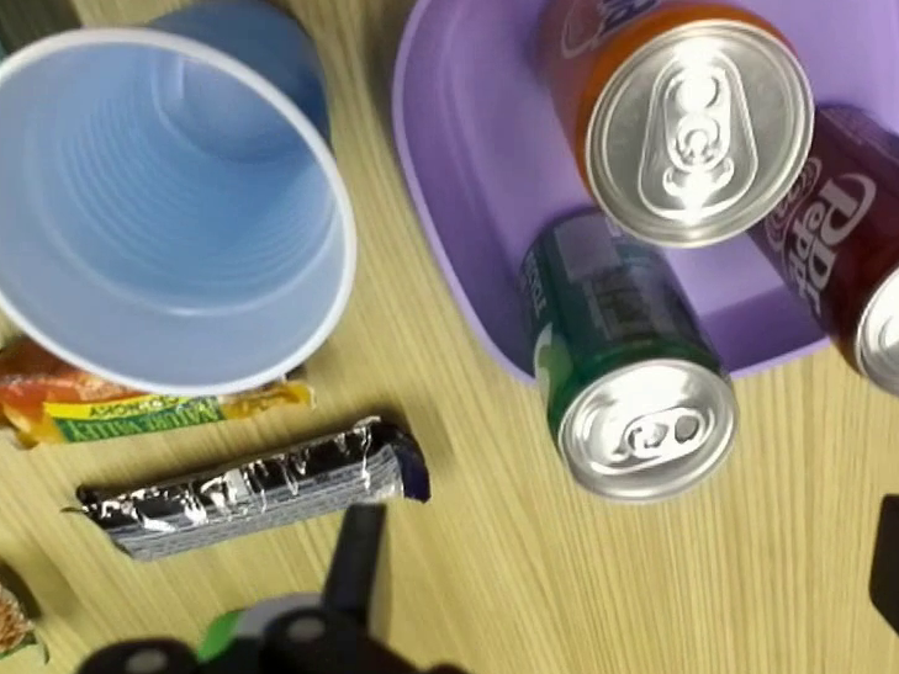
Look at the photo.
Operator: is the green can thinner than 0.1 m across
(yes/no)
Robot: yes
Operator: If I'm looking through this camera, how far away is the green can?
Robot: 0.251 m
